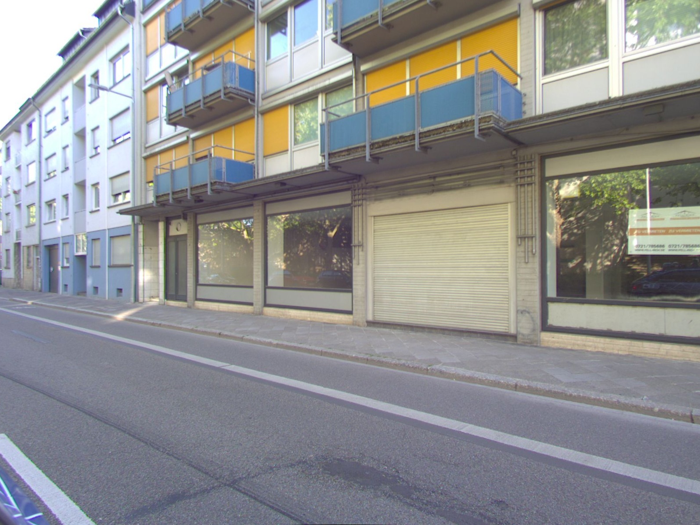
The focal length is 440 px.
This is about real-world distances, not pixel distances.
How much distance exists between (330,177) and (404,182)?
1919mm

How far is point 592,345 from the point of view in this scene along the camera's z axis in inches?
290

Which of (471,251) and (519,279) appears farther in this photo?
(471,251)

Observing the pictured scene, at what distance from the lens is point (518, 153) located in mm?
8057

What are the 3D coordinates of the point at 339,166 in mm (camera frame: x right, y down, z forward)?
(-222, -2019, 9490)

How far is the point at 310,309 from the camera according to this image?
11.8 meters

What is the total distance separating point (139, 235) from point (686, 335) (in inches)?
728

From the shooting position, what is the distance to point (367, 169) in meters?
9.81

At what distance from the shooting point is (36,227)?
96.0 feet

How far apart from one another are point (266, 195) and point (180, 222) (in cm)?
561

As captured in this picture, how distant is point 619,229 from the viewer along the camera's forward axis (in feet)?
44.9

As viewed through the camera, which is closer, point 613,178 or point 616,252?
point 613,178

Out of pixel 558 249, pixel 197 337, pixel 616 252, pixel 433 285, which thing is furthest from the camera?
pixel 616 252

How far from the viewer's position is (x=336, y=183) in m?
10.9

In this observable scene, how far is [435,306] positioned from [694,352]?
14.1 ft

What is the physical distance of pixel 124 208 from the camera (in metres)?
19.6

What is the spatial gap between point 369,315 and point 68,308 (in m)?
14.2

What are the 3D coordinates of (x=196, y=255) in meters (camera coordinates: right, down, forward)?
(-5.51, -0.24, 15.61)

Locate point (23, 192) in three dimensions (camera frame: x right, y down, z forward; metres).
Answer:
(-24.04, -5.00, 31.80)

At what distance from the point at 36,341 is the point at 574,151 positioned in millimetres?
11525

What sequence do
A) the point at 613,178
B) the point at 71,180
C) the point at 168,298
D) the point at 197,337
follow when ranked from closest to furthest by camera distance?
the point at 613,178
the point at 197,337
the point at 168,298
the point at 71,180

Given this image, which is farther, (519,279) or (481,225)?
(481,225)

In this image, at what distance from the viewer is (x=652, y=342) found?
678 centimetres
